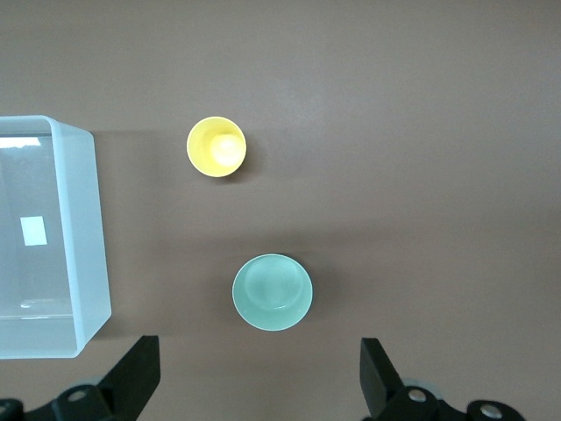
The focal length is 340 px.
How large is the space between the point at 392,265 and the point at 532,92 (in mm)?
326

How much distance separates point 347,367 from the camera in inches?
22.40

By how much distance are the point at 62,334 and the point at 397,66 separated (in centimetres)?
63.9

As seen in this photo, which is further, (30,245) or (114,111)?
(30,245)

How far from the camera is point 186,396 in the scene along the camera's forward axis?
1.907 feet

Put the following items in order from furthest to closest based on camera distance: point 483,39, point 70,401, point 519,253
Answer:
1. point 519,253
2. point 483,39
3. point 70,401

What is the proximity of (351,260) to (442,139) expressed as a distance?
0.229 m

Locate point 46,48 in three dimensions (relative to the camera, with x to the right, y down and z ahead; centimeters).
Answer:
(-34.6, -24.2, 49.3)

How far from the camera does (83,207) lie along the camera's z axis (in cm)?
47.9

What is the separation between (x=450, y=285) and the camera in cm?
54.4

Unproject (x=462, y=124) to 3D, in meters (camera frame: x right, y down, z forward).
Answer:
(0.267, -0.134, 0.503)

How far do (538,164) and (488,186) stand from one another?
0.262 feet

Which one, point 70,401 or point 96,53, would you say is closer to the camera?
point 70,401

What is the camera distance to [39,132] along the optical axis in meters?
0.512

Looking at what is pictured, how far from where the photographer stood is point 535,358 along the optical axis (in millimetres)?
564

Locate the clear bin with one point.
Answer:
[81,237]

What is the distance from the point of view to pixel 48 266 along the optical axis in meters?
0.548

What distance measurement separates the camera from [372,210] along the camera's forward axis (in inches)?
20.71
